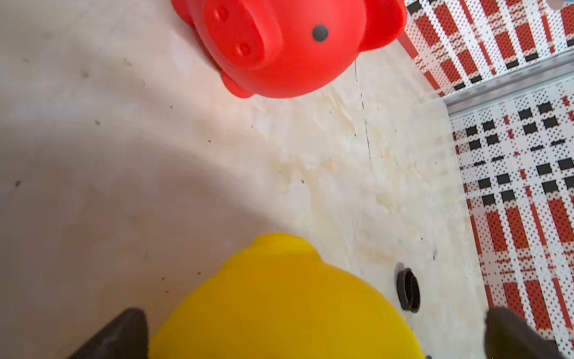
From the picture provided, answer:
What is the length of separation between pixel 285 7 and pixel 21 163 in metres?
0.113

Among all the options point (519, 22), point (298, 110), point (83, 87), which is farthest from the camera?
point (519, 22)

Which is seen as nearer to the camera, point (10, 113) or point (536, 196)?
point (10, 113)

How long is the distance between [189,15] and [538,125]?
69.5cm

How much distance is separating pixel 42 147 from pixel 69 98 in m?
0.022

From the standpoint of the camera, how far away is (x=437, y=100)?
637 millimetres

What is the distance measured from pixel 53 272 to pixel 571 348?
2.226 ft

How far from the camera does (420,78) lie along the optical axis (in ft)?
1.883

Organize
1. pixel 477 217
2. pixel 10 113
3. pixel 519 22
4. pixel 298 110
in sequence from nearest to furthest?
1. pixel 10 113
2. pixel 298 110
3. pixel 519 22
4. pixel 477 217

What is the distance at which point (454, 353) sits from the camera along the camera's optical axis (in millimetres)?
396

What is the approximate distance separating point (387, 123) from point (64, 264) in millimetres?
354

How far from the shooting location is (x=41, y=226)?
132 millimetres

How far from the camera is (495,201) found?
656 millimetres

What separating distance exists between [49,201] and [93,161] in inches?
0.83

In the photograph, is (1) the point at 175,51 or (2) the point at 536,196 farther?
(2) the point at 536,196

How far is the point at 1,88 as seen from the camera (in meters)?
0.129

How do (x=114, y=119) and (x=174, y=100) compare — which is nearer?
(x=114, y=119)

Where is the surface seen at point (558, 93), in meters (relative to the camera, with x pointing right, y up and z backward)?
(0.522, 0.155, -0.622)

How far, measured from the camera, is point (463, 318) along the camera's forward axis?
0.453 m

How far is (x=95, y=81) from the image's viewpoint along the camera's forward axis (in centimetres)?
15.4

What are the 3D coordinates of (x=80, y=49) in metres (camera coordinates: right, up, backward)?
(-0.088, 0.053, -0.152)

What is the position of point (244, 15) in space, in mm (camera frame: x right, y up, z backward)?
(-18, 67, -146)

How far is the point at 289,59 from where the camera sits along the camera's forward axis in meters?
0.162
